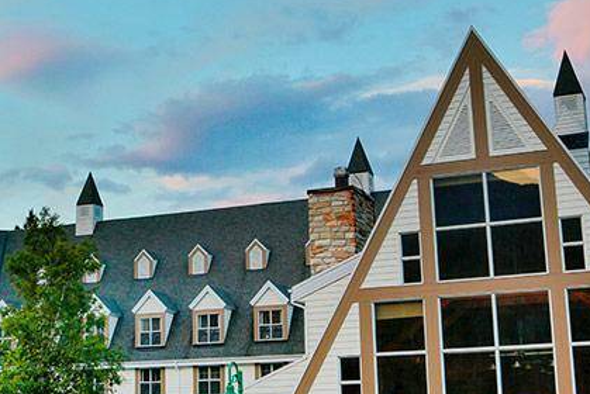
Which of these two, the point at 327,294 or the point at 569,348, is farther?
the point at 327,294

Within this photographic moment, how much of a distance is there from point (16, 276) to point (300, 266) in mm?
16334

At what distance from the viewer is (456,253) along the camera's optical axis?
2189 cm

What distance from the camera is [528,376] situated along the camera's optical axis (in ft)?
68.5

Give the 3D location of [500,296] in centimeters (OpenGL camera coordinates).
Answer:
(407, -198, -2144)

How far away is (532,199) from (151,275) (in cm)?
3098

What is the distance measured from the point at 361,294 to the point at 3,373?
15.2 m

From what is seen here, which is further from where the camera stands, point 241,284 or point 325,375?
point 241,284

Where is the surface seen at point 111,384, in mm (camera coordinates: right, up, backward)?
(-6271, -6433, -35584)

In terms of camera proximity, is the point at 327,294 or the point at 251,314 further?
the point at 251,314

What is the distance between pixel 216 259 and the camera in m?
49.3

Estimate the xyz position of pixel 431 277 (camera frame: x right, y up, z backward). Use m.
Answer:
(2.77, -1.65, -21.83)

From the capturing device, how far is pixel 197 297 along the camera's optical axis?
46.8m

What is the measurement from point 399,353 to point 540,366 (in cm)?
273

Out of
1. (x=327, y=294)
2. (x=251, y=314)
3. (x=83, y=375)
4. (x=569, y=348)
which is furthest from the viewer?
(x=251, y=314)

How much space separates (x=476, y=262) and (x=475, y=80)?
383 cm

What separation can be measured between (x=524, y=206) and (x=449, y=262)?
188 cm

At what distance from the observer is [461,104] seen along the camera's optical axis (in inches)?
885

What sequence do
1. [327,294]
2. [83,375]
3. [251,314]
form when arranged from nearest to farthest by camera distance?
[327,294] < [83,375] < [251,314]

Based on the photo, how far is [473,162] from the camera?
22079 mm

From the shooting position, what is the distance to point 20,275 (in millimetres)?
33172

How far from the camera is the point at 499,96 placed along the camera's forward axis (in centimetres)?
2230

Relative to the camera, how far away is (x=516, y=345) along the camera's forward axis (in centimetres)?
2111
